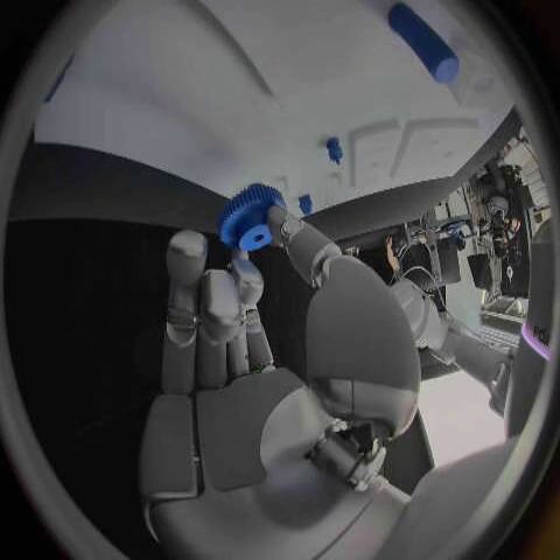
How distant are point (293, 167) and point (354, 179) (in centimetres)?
10.1

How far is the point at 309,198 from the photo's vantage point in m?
0.239

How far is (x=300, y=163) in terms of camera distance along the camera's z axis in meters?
0.163

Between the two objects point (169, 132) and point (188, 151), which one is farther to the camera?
point (188, 151)

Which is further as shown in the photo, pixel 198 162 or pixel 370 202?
pixel 370 202

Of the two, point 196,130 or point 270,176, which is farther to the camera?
point 270,176

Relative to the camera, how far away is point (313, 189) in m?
0.225

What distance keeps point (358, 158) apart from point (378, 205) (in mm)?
259

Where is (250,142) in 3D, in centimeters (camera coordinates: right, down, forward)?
(-2.3, -9.9, 12.2)

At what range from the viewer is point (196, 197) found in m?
0.190

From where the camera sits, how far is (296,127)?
113 millimetres

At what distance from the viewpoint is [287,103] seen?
8.9 cm

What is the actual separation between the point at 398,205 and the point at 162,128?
0.509m

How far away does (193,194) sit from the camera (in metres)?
0.180

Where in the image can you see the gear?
(246,218)

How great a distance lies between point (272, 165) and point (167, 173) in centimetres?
11.4

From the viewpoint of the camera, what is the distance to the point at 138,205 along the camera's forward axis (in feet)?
0.506

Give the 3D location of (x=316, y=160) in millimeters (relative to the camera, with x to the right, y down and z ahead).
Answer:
(48, -110, 159)
